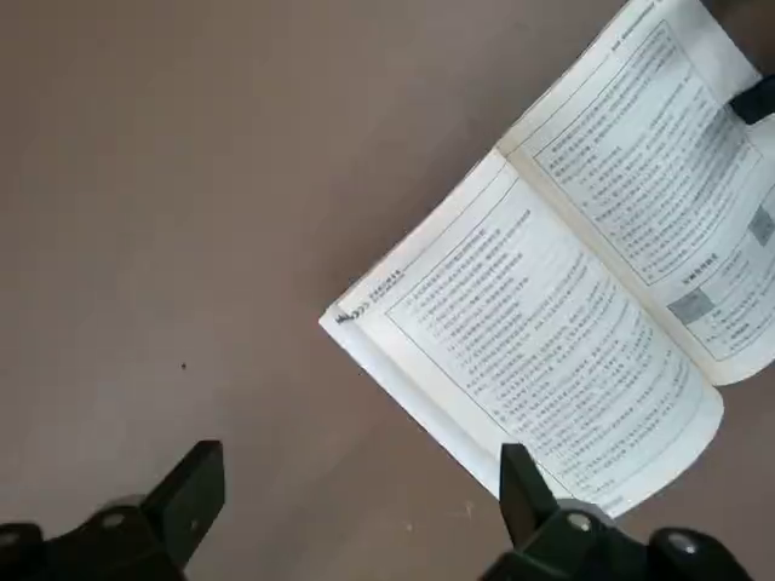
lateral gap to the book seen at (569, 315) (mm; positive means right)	118
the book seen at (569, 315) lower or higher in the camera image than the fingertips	higher
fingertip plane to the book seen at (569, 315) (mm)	141
